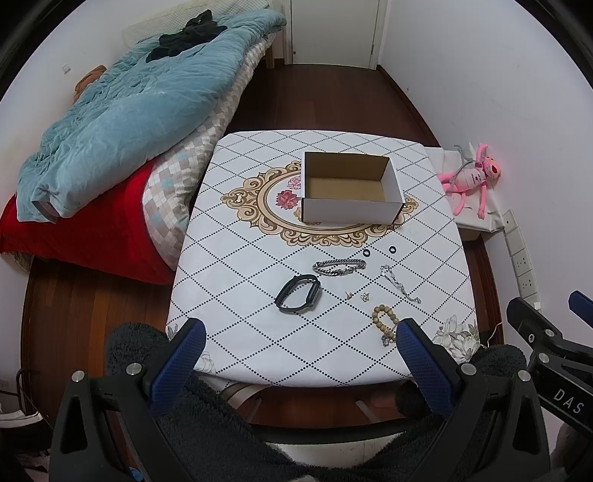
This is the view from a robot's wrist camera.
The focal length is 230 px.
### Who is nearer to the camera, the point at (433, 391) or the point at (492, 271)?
the point at (433, 391)

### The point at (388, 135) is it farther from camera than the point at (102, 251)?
yes

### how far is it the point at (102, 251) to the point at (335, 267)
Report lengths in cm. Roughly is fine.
66 cm

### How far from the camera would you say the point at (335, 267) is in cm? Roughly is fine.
39 cm

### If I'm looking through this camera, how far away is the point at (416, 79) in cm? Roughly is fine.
119 cm

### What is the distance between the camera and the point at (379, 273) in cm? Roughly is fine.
38 cm

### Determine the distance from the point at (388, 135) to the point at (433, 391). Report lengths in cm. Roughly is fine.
148 cm

